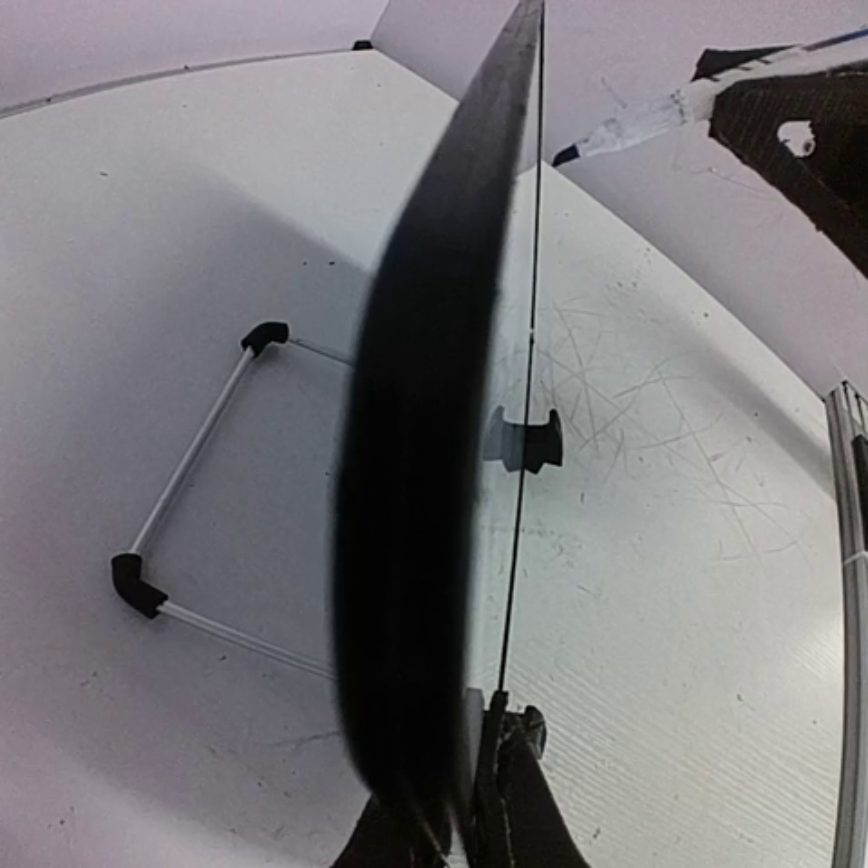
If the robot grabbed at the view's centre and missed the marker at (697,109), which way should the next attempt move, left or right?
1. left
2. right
2
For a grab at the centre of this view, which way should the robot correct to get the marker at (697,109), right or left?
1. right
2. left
1
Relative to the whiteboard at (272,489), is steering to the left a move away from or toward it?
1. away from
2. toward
2
